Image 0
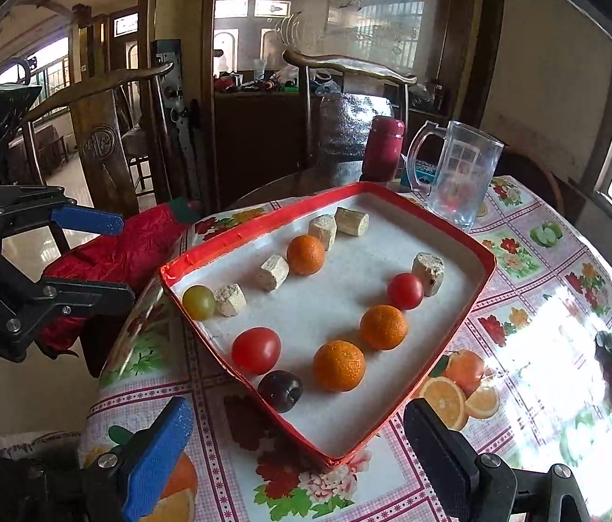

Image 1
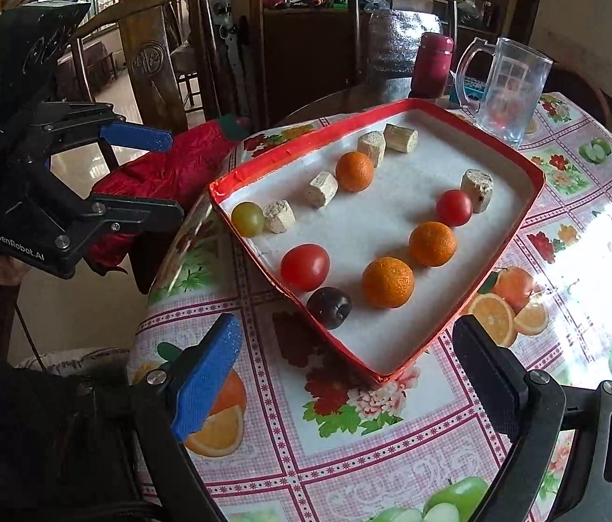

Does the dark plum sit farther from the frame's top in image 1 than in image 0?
No
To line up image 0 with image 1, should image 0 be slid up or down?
Up
